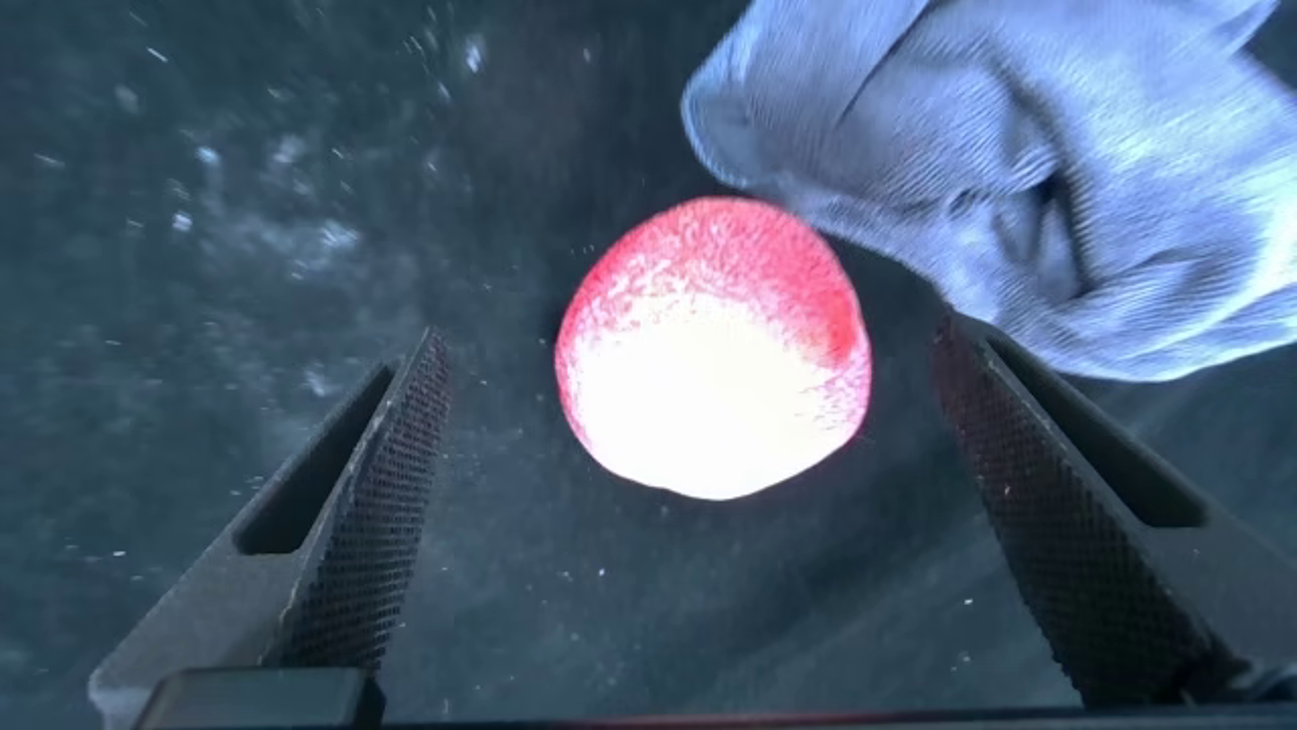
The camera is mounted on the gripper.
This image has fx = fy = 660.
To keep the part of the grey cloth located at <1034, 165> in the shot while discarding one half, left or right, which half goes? left
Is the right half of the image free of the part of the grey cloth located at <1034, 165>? no
